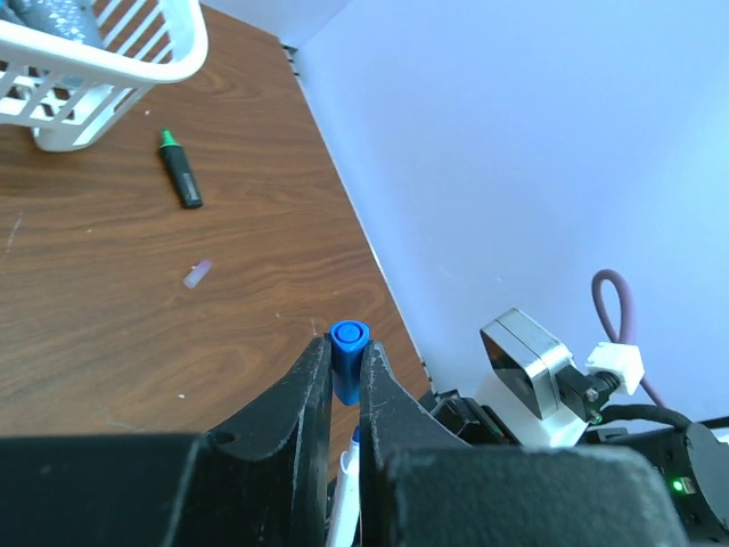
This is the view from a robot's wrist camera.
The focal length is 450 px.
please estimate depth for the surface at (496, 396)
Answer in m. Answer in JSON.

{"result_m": 0.244}

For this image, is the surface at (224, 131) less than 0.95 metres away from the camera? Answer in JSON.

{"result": true}

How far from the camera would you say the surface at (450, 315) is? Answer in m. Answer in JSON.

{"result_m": 0.806}

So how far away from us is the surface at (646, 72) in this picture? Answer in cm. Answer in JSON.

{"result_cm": 60.1}

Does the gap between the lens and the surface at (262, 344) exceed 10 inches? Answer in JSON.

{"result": true}

